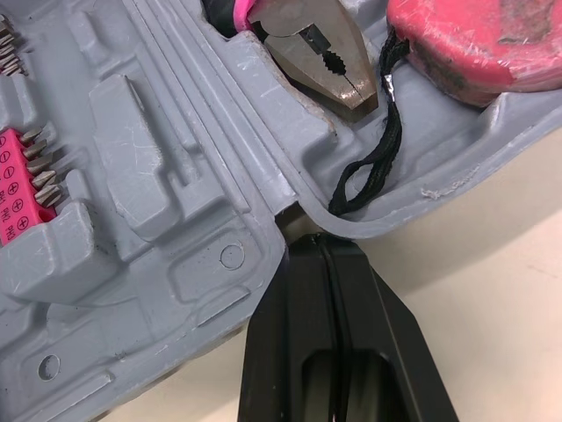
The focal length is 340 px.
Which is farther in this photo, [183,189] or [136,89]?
[136,89]

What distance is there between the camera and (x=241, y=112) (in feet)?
0.333

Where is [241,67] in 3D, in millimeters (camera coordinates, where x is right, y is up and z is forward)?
(-14, 44, 106)

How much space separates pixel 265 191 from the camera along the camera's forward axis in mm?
93

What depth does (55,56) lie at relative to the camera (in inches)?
6.11

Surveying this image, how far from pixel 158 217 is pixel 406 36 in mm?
87

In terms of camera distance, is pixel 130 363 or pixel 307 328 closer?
pixel 307 328

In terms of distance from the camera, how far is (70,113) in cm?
14.0

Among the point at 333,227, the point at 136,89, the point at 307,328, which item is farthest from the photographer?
the point at 136,89

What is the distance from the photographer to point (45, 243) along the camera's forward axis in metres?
0.106

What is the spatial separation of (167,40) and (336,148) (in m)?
0.075

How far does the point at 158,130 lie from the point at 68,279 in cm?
5.5

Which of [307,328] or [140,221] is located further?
[140,221]

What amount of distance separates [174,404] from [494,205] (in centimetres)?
10.9

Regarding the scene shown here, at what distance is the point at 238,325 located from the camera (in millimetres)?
90

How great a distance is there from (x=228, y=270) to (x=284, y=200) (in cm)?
2.8

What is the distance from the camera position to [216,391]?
0.314 ft

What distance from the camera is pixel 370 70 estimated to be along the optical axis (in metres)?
0.096

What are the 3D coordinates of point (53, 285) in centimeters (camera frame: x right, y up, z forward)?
(-7.1, -2.3, 10.4)

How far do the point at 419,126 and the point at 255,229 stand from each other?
0.181 ft

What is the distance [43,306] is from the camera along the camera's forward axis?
0.112m

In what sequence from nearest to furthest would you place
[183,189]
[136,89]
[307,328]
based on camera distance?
[307,328]
[183,189]
[136,89]

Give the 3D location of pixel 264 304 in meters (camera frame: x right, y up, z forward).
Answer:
(-0.004, -0.019, 0.069)
